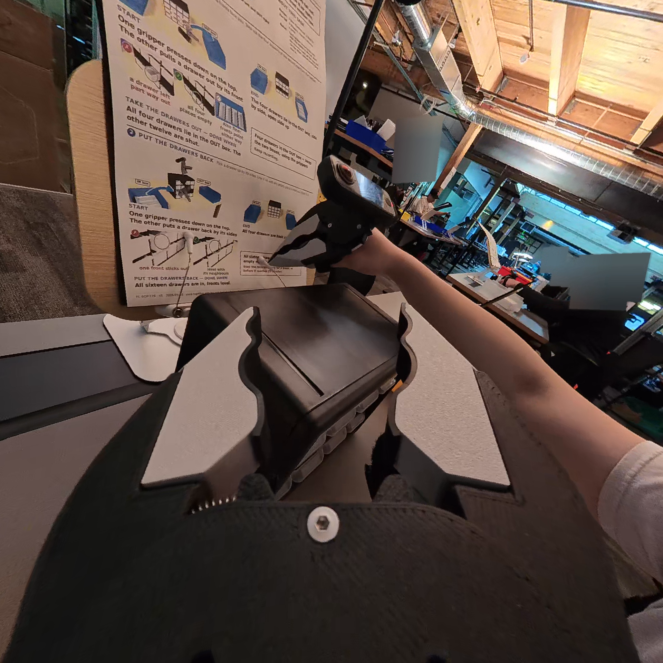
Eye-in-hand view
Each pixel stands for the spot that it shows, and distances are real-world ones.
**Question:** Please give distance of the point at (602, 134) from the point at (455, 301). Answer in a sentence.
**Answer:** My estimate is 247 inches.

**Question:** How far from the camera would you say the point at (241, 353) is? Tell me briefly.
**Answer:** Roughly 4 inches.

**Question:** What's the z-distance of the point at (602, 134) from the camera? Answer in a sentence.
**Answer:** I'd say 168 inches.

**Question:** For the point at (422, 418) and the point at (455, 301), whose distance to the camera is larger? Answer in a sentence.
**Answer:** The point at (455, 301) is further away.

